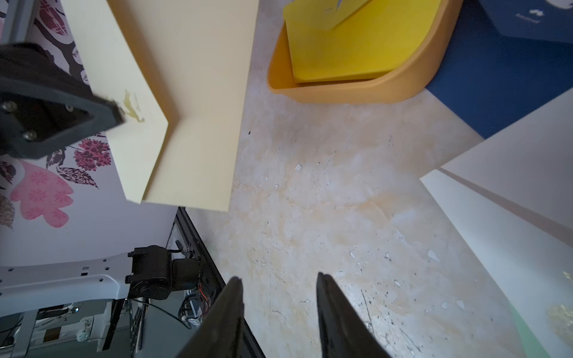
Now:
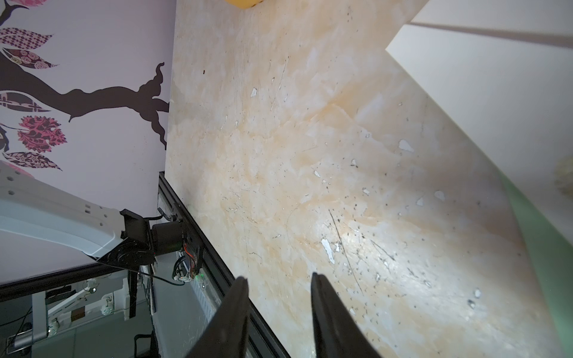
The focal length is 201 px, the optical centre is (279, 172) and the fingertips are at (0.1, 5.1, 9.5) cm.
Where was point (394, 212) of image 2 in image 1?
[421, 308]
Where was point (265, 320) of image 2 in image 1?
out of view
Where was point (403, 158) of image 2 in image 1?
[431, 265]
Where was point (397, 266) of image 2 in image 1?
[423, 357]
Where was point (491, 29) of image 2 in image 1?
[500, 196]
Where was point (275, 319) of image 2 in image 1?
out of view
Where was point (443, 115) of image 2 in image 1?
[463, 242]
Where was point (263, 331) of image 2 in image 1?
out of view
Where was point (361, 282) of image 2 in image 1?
out of view
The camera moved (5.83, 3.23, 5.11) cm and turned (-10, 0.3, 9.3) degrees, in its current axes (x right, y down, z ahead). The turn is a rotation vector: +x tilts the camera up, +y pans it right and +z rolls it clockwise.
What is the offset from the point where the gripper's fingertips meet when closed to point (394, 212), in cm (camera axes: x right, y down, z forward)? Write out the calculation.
Match in image 1: (421, 308)
Lens distortion: small
Without the rotation = (421, 308) rotated by (10, -0.3, -9.3) degrees = (423, 240)
Parallax in x = 423 − 394 = 29 px
Pixels from centre = 423 − 279 = 144 px
Depth = (focal length × move right − pixels from centre × move ahead) / parallax = (201 × 5.83 − 144 × 5.11) / 29 = (1171.83 − 735.84) / 29 = 435.99 / 29 = 15.0 cm
Right of the camera ≈ 8.6 cm
Down from the camera ≈ 2.8 cm
Offset = (right, down, depth) − fingertips = (8.6, 2.8, 15.0) − (0.1, 5.1, 9.5) = (8.5, -2.3, 5.5) cm
Between the fingers? no
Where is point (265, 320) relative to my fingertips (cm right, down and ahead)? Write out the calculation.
Match in image 1: out of view, so can't triangulate
Estimated depth ≈ 26.1 cm
Right of the camera ≈ -1.9 cm
Down from the camera ≈ 18.0 cm
Offset = (right, down, depth) − fingertips = (-1.9, 18.0, 26.1) − (0.1, 5.1, 9.5) = (-2.0, 12.9, 16.6) cm
Between the fingers? no
